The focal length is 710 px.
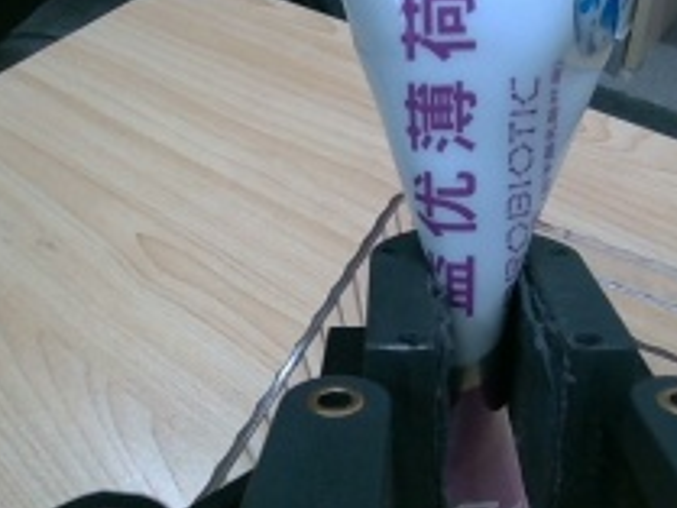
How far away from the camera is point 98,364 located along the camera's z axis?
0.863 feet

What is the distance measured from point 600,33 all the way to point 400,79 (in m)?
0.021

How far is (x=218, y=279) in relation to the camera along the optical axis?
0.283 meters

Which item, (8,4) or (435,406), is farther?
(8,4)

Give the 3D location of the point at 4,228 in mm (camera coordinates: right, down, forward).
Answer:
(-142, -11, 316)

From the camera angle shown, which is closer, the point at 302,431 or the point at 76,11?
the point at 302,431

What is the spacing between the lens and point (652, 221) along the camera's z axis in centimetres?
28.2

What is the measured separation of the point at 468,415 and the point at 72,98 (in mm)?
338

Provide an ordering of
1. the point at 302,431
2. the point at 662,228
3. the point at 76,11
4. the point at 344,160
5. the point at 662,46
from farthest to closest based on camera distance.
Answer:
the point at 76,11, the point at 662,46, the point at 344,160, the point at 662,228, the point at 302,431

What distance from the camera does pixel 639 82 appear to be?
4.253 ft

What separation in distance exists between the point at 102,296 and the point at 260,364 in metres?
0.074

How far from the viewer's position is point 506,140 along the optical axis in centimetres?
7.5

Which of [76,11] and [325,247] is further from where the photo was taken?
[76,11]

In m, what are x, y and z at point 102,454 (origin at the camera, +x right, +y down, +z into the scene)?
(-0.077, 0.066, 0.239)

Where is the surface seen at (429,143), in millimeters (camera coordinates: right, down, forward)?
(10, -12, 76)

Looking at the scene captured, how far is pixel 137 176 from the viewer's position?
0.331 meters

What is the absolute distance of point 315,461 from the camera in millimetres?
62

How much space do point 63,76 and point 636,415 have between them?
1.271ft

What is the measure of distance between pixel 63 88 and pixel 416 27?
13.96 inches

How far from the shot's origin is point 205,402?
247 millimetres

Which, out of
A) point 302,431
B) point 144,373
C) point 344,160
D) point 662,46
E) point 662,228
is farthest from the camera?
point 662,46

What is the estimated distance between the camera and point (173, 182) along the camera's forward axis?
32.5 centimetres

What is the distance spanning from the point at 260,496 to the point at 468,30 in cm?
4.7
